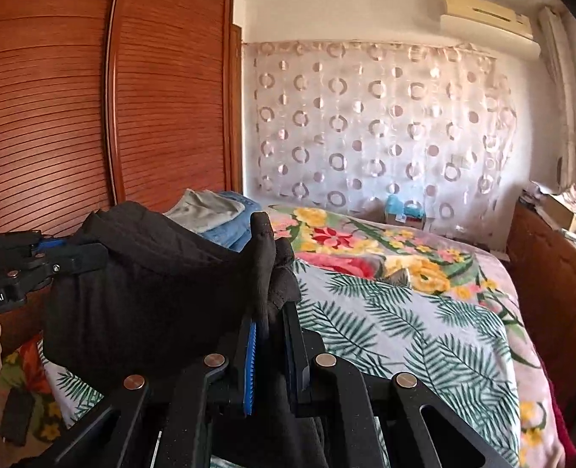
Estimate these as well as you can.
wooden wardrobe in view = yes
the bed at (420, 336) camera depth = 0.35 m
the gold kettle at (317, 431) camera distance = no gold kettle in view
